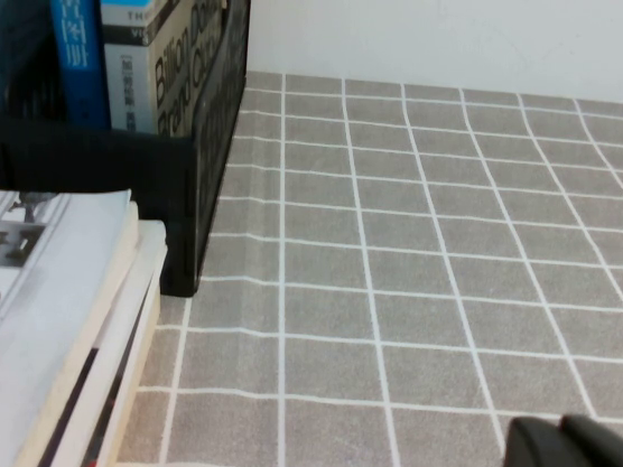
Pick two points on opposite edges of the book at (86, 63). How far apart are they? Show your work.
Real span ≈ 2.0 cm
Opposite edges: (61, 66), (102, 62)
Apparent span = √((102 - 61)² + (66 - 62)²) = 41 px
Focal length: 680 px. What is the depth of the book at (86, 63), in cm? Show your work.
Distance from the camera = focal length × real span / apparent span = 680 × 2.0 / 41 = 33.2 cm
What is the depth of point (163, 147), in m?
0.289
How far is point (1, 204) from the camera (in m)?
0.293
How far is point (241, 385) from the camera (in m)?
0.307
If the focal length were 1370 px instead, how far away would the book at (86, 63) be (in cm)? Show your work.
Distance from the camera = focal length × real span / apparent span = 1370 × 2.0 / 41 = 66.8 cm
